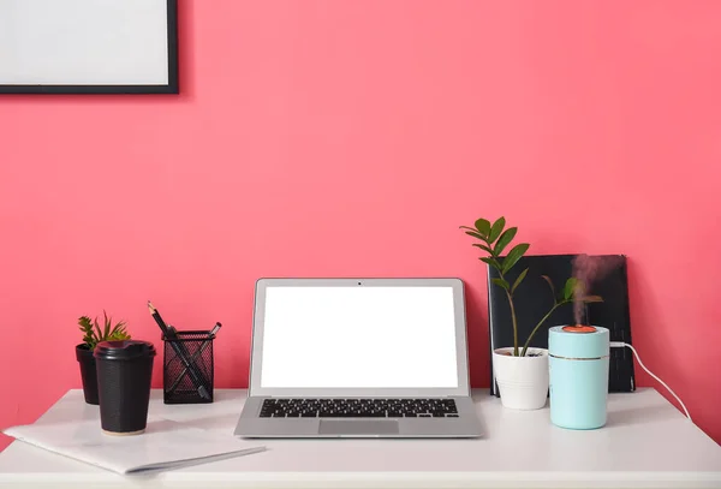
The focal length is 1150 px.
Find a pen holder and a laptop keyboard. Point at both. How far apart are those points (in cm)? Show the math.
Pen holder: at (188, 368), depth ≈ 169.6 cm
Laptop keyboard: at (357, 409), depth ≈ 160.0 cm
Offset in the image plane ≈ 25.4 cm
Depth offset = 169.6 - 160.0 = 9.6 cm
Distance = √(offset in the image plane² + depth offset²) = √(25.4² + 9.6²) = 27.2 cm
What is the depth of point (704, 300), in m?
1.79
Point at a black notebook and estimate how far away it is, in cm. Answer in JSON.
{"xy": [542, 302], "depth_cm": 175.5}
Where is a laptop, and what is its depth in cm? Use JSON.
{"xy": [359, 358], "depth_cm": 170.6}
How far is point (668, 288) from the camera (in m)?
1.79
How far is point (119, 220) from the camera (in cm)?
179.9
